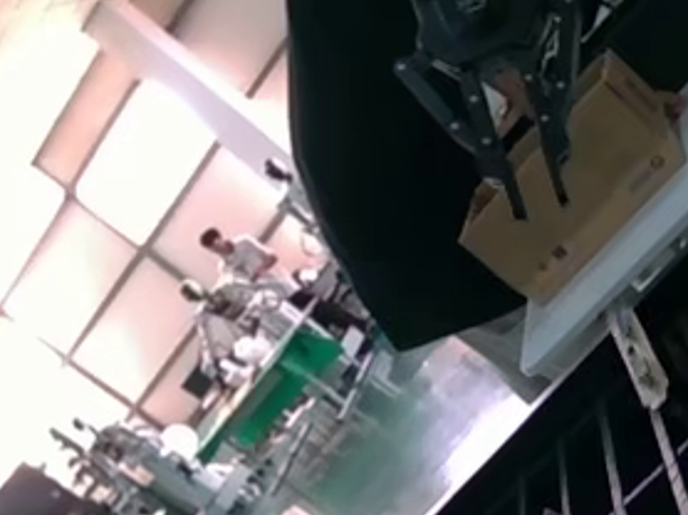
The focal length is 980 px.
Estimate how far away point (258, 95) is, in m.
7.466
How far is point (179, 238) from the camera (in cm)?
754.8
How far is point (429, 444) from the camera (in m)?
5.186
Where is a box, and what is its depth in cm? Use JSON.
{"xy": [627, 152], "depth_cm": 131.2}
